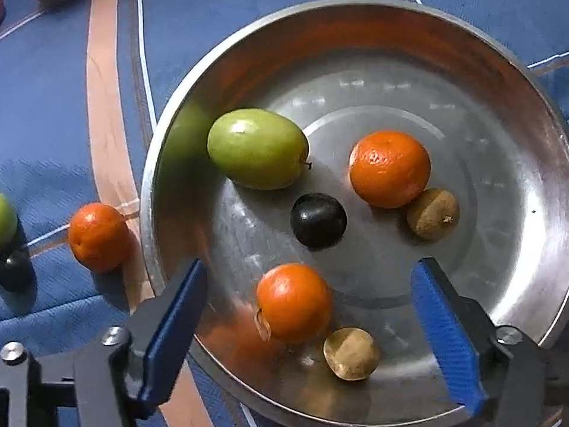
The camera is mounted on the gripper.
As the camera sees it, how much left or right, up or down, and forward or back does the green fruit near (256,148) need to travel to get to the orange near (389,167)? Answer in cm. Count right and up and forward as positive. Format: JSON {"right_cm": 6, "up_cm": -1, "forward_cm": 0}
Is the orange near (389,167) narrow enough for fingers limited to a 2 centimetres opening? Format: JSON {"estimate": false}
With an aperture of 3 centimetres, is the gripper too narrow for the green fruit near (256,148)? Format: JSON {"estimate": true}
